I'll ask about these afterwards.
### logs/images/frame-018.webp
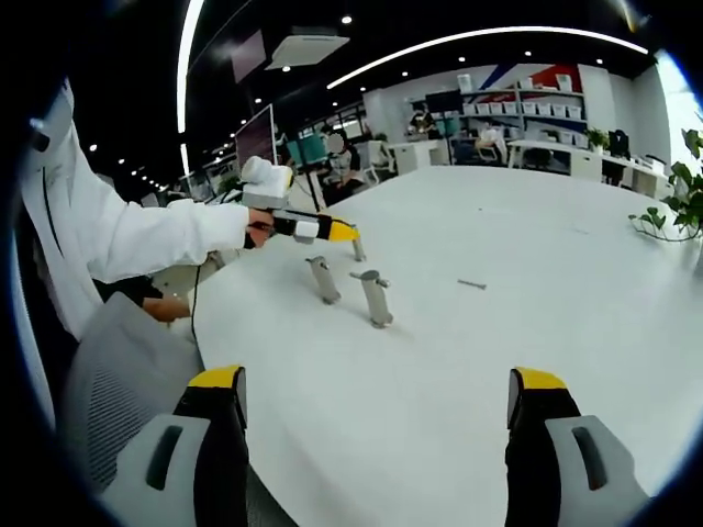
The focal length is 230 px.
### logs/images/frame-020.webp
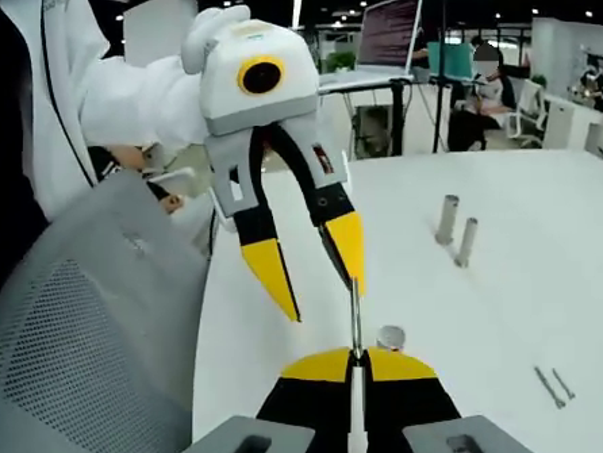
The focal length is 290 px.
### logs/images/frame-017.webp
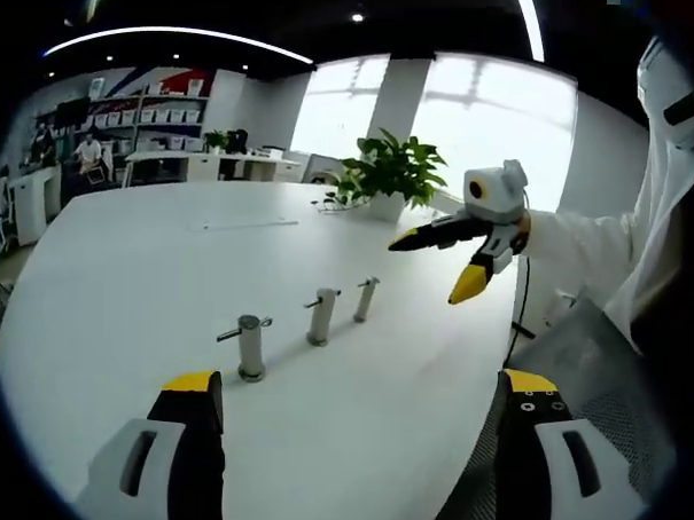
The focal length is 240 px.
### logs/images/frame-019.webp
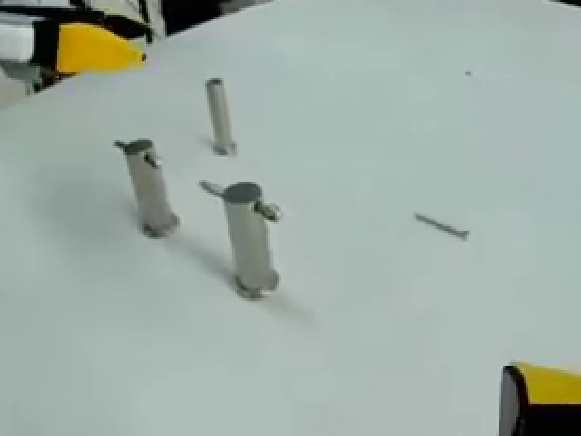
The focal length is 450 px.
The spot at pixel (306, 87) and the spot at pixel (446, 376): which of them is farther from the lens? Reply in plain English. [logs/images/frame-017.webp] The spot at pixel (306, 87), I'd say.
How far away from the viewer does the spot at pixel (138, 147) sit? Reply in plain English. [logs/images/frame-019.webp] That's 0.261 metres.
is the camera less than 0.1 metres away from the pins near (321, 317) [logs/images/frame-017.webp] no
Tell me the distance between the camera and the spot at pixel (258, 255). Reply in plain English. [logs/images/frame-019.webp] I'd estimate 0.233 metres.
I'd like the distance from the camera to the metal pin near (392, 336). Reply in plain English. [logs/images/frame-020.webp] 0.172 metres.
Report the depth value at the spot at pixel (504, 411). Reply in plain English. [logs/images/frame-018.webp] About 0.135 metres.
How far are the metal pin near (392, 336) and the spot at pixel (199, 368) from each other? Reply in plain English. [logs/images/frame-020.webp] 0.180 metres
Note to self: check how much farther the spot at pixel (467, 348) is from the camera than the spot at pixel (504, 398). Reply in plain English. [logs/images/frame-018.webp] Depth difference is 0.056 metres.
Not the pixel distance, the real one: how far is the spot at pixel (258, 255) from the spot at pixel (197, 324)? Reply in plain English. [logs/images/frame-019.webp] Approximately 0.051 metres.
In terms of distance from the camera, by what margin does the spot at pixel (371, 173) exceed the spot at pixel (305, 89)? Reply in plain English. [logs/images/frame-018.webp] Something like 1.030 metres.
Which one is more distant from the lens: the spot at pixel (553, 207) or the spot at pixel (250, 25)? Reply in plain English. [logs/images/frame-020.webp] The spot at pixel (553, 207) is further.
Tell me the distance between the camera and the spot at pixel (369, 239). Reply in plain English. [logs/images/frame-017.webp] Somewhere near 0.667 metres.
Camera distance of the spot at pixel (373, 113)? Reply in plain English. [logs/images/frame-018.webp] About 5.193 metres.
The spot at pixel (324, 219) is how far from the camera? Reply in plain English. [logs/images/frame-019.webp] The depth is 0.298 metres.
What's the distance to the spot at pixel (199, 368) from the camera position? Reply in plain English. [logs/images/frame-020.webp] The depth is 0.234 metres.
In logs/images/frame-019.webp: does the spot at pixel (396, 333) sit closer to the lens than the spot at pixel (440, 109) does yes
